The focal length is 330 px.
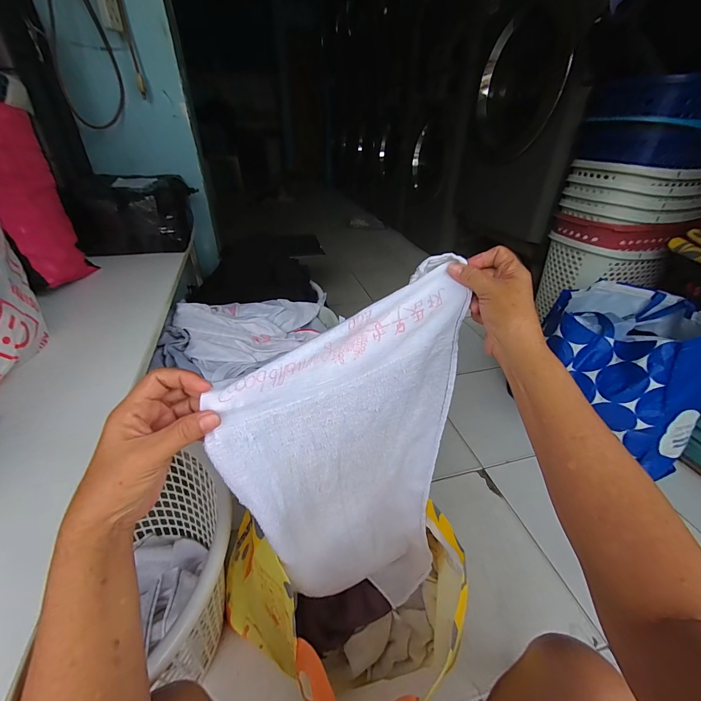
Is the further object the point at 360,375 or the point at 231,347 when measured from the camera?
the point at 231,347

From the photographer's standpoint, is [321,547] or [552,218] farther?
[552,218]

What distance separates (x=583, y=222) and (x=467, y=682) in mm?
1273

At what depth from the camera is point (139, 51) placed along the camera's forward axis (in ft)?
2.82

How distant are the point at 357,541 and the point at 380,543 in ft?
0.19

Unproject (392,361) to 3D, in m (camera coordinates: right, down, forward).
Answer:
(0.043, 0.012, 0.340)

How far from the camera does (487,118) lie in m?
1.50

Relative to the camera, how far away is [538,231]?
1.35m

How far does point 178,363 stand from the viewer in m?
0.62

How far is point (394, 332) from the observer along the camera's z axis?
12.89 inches

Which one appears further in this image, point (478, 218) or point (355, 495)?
point (478, 218)

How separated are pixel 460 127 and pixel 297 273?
1.34m

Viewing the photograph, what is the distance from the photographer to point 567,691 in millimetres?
292

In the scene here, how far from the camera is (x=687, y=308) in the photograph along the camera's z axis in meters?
0.90

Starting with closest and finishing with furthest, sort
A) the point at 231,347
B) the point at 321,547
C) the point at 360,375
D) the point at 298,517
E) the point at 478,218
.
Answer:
1. the point at 360,375
2. the point at 298,517
3. the point at 321,547
4. the point at 231,347
5. the point at 478,218

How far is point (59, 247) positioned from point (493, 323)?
853 millimetres

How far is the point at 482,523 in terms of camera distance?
79.3 centimetres

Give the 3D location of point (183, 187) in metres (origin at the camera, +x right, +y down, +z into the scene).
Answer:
(-0.476, -0.465, 0.947)

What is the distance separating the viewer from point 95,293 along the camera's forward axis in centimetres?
74.0

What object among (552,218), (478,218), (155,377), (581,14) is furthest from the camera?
(478,218)

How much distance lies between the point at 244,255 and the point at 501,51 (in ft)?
4.51

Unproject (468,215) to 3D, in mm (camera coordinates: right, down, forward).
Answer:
(635, -725, 1782)

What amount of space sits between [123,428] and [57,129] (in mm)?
1006
